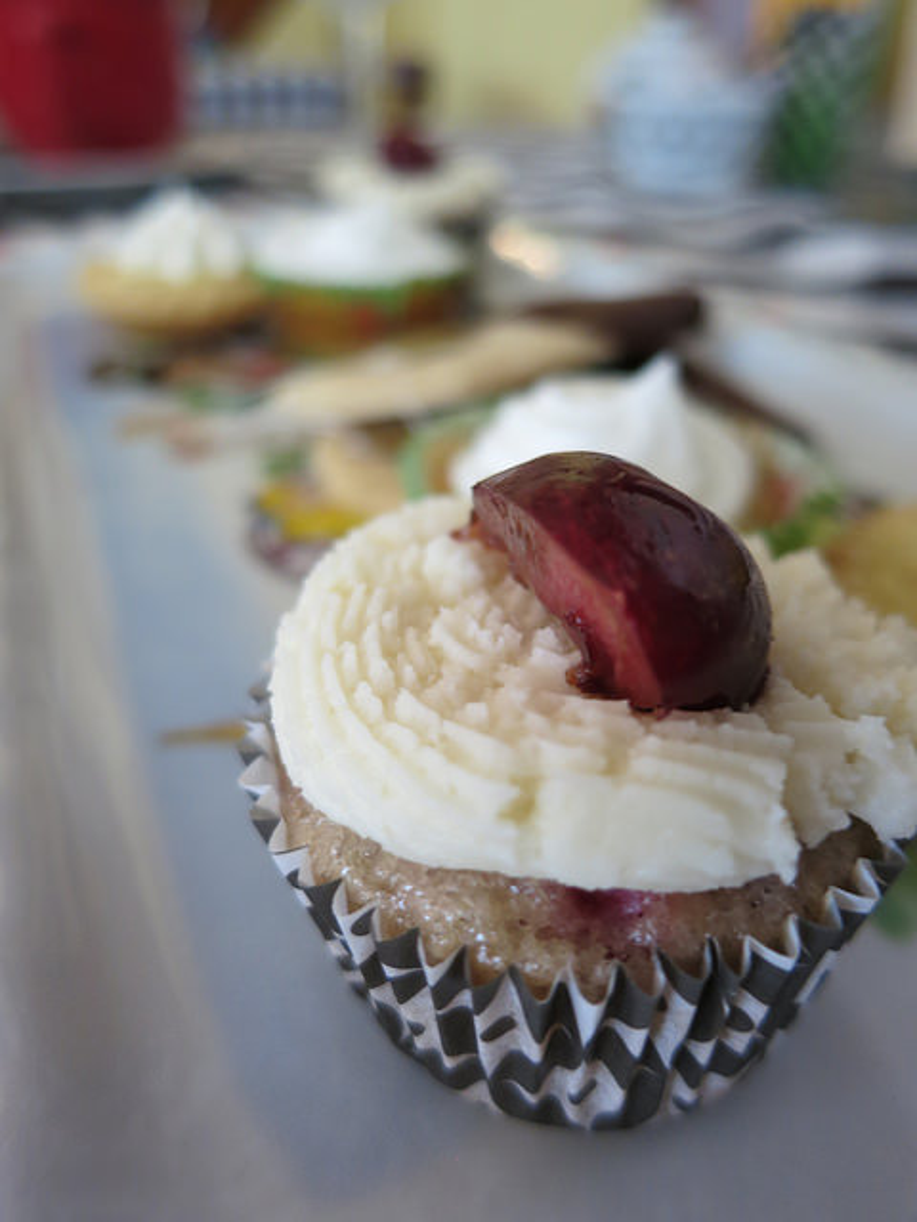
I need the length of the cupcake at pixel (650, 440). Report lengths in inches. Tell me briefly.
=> About 2.4 in, I think.
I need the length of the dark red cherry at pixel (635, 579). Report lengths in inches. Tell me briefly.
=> About 1.2 in, I think.
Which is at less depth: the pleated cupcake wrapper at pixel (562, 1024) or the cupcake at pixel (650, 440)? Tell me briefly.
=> The pleated cupcake wrapper is in front.
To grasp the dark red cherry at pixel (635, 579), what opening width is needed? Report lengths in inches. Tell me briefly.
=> I'd estimate 0.7 in.
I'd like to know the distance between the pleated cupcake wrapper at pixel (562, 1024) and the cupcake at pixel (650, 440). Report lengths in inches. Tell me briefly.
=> It comes to 3.8 in.
